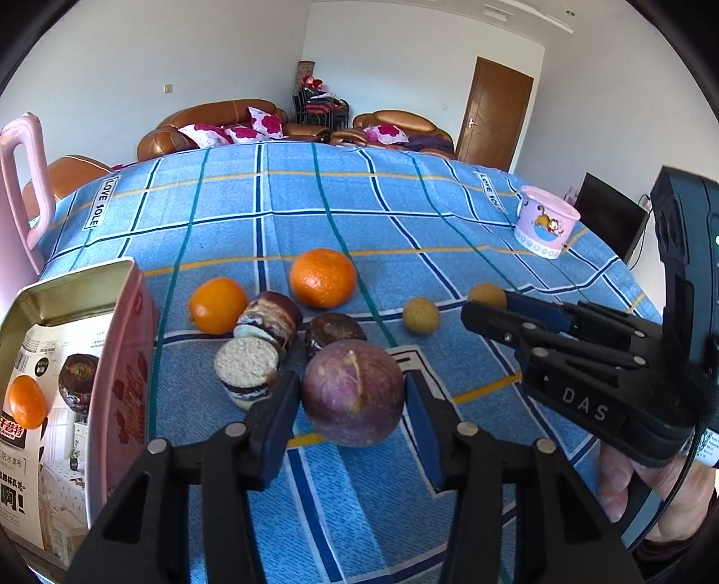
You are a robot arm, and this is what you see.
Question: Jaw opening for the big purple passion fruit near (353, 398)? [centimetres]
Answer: 4.3

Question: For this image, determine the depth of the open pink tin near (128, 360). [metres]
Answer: 0.109

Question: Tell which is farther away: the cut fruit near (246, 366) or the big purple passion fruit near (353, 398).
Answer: cut fruit

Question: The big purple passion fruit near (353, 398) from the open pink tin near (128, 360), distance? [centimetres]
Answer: 12.0

